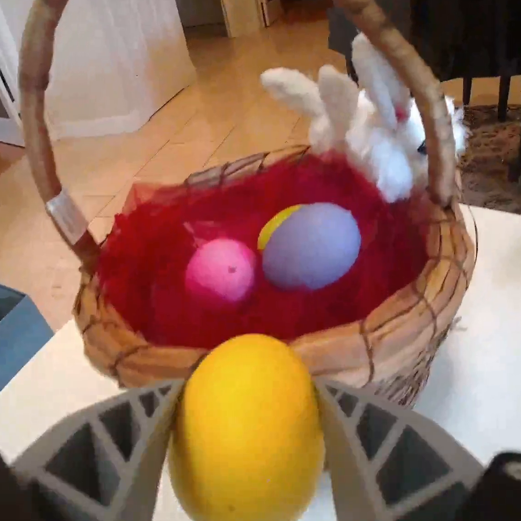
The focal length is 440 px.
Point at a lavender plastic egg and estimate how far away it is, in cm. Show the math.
Pixel: (313, 249)
Opposite edges: (265, 246), (360, 246)
Span in pixels = 360 - 265 = 95 px
Real span ≈ 4.6 cm
Distance from the camera = focal length × real span / span in pixels = 440 × 4.6 / 95 = 21.3 cm
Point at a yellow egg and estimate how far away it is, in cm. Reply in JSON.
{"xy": [248, 438], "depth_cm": 11.3}
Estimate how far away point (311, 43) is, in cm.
385.4
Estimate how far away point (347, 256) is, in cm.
21.5
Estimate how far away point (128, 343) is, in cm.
22.0
